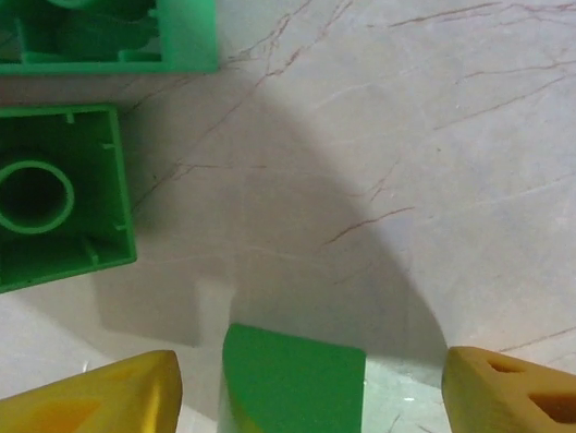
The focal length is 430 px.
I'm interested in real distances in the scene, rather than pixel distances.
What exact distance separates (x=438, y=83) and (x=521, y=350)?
2.27 inches

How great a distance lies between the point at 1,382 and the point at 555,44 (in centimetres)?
15.4

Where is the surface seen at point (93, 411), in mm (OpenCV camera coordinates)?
(-31, 31, 70)

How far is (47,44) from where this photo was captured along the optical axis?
80mm

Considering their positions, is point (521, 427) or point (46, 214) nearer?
point (521, 427)

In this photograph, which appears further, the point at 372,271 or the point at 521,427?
the point at 372,271

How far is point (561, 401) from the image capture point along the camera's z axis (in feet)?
0.228

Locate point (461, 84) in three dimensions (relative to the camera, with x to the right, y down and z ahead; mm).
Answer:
(31, -24, 75)

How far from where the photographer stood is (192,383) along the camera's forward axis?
0.108 m

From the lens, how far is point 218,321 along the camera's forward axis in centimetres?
10.0

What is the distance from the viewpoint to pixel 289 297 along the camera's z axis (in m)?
0.095

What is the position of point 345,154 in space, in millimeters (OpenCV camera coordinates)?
(11, -12, 83)

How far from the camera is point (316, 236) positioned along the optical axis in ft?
0.292

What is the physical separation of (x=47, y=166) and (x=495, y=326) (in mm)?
92

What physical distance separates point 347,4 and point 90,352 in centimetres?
10.2

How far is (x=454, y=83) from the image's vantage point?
0.075m

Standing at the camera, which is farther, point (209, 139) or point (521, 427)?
point (209, 139)

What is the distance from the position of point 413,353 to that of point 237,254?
0.145 ft

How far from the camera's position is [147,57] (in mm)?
65

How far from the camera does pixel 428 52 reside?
0.074 metres

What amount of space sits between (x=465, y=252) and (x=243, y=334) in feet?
0.167
